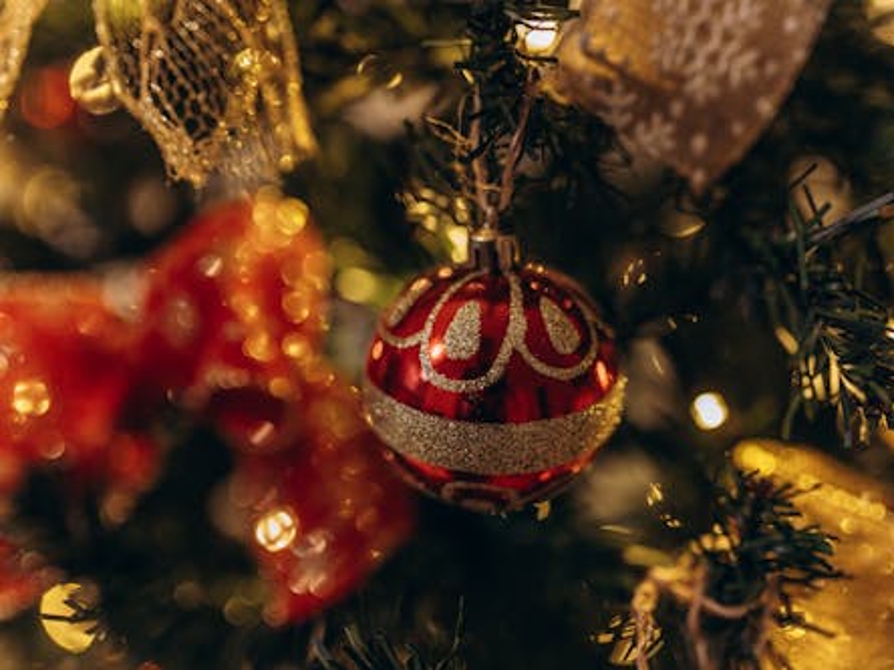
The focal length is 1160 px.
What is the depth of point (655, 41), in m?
0.35
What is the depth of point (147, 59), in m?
0.34
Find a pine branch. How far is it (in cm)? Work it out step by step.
Position in the image: (842, 330)
Edges: (796, 184), (890, 427)
Size in pixels = √((890 - 796)² + (427 - 184)²) = 261 px
Actual size ≈ 7.4 cm
Distance = focal length · actual size / size in pixels = 1160 · 7.4 / 261 = 32.9 cm
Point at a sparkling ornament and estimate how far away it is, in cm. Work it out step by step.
Position in the image: (492, 381)
Edges: (488, 510), (496, 236)
Size in pixels = √((496 - 488)² + (510 - 236)²) = 274 px
Actual size ≈ 7.7 cm
Distance = focal length · actual size / size in pixels = 1160 · 7.7 / 274 = 32.6 cm
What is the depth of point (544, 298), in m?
0.33
